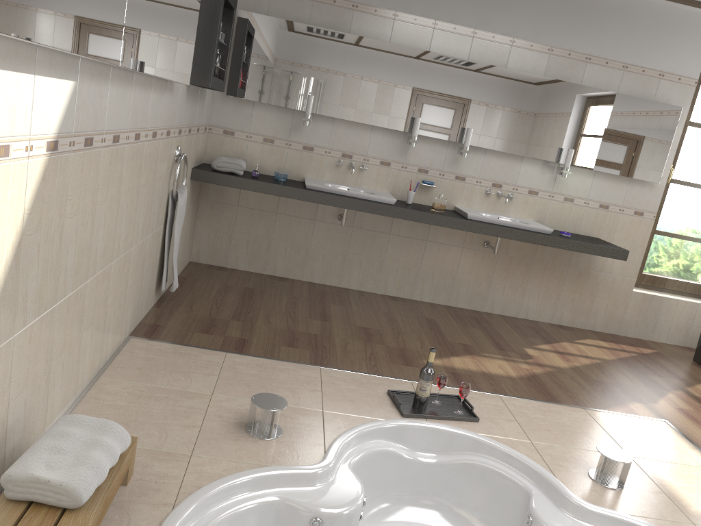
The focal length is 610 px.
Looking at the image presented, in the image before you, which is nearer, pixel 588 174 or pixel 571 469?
pixel 571 469

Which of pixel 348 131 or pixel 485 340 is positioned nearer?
pixel 485 340

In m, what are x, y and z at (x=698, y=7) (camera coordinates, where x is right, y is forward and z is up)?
(2.55, 4.44, 1.87)

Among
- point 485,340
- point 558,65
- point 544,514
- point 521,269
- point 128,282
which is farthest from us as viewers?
point 521,269

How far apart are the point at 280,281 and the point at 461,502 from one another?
242 centimetres

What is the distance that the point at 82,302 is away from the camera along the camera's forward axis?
229 cm

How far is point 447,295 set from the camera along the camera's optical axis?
499 centimetres

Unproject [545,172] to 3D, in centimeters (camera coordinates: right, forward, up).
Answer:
(154, 481, 71)

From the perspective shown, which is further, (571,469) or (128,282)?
(128,282)

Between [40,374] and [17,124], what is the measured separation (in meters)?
0.87

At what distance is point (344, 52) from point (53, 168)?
3.02 meters

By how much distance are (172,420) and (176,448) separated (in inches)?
8.3

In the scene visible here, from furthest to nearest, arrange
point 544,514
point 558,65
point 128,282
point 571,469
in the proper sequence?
point 558,65
point 128,282
point 571,469
point 544,514

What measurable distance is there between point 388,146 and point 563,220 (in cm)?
155

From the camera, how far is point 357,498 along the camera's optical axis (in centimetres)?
223

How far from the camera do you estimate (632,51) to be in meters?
4.64

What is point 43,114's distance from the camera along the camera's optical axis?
1663 mm

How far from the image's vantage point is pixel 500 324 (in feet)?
15.6

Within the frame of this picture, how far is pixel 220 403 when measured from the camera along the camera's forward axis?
263cm

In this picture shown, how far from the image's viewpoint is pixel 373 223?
4806mm

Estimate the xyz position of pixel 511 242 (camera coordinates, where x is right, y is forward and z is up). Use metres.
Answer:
(1.31, 4.92, 0.16)

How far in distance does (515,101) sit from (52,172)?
3634 mm

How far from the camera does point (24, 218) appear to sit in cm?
166
